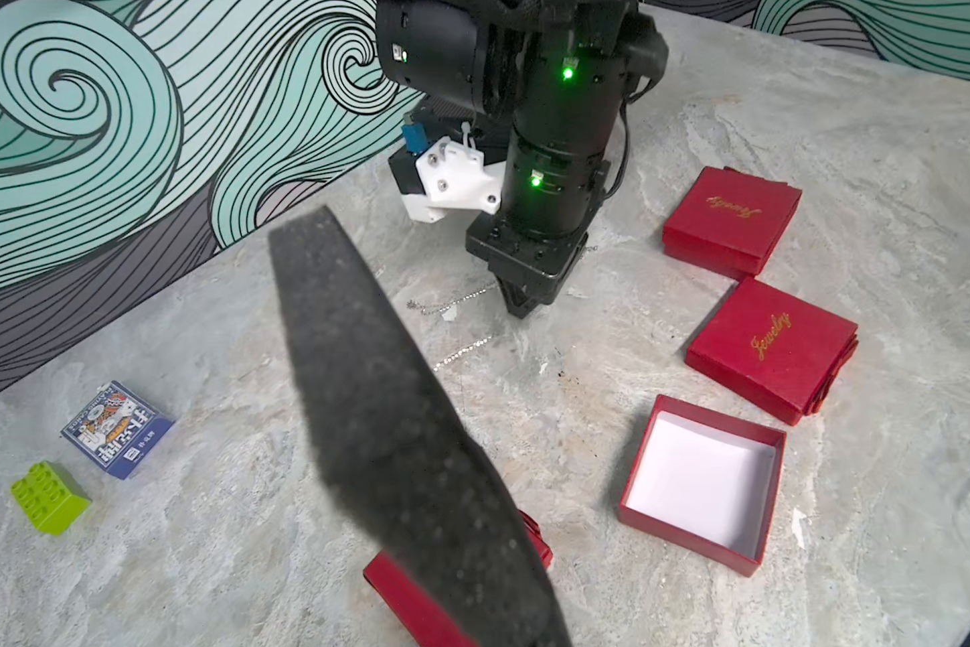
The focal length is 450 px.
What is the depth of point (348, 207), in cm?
55.7
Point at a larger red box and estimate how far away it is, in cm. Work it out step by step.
Location: (772, 345)
Endpoints: (743, 397), (800, 300)
Apparent span = sqrt((800 - 743)^2 + (397 - 300)^2) = 113 px
Physical span: about 8.5 cm
Depth = focal length * physical span / apparent span = 450 * 8.5 / 113 = 33.8 cm
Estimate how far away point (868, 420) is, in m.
0.306
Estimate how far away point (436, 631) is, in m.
0.265
